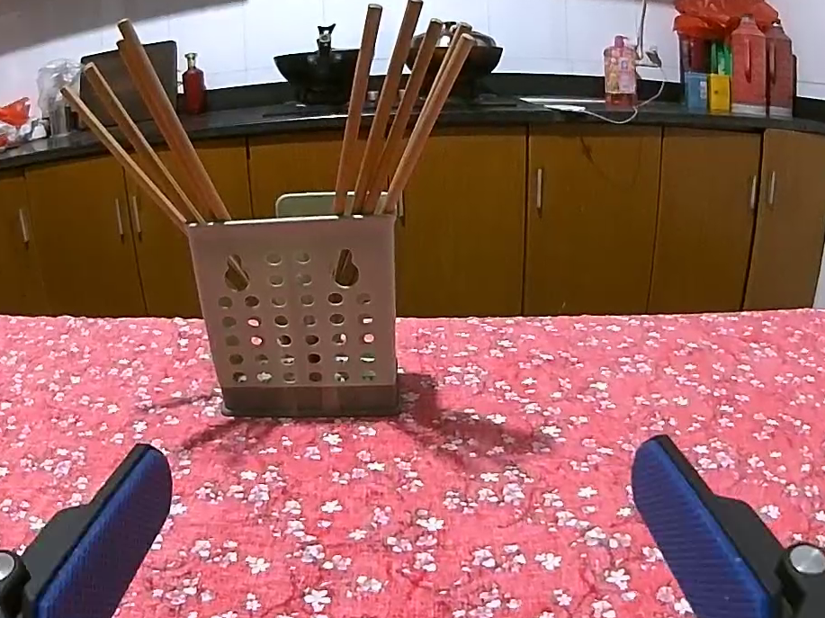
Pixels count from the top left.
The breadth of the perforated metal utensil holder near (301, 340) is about 13 cm.
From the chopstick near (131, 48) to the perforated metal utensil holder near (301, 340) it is 21 cm.
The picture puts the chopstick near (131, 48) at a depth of 25 cm.
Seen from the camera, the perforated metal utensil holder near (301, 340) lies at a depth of 36 cm.
